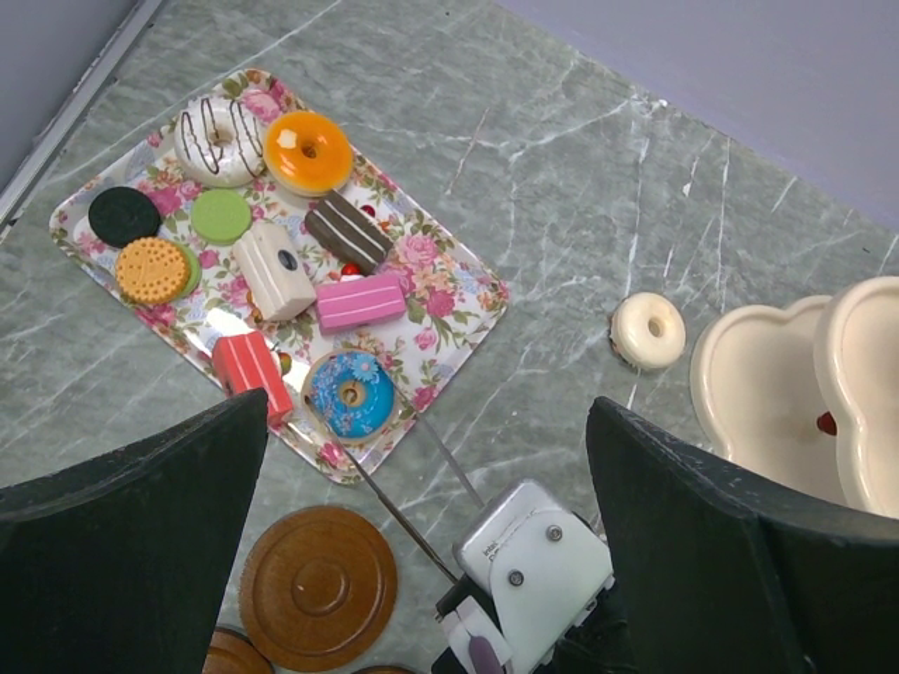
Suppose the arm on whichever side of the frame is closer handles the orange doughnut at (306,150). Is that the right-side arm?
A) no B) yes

A)

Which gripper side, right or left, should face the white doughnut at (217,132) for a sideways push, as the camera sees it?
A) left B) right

A)

